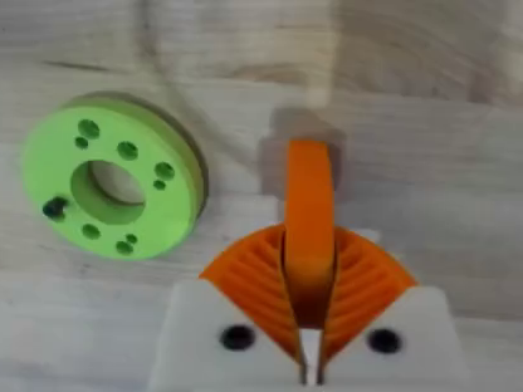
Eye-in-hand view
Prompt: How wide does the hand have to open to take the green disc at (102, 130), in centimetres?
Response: 8.6 cm

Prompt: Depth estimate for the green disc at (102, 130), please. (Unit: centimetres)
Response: 21.4 cm

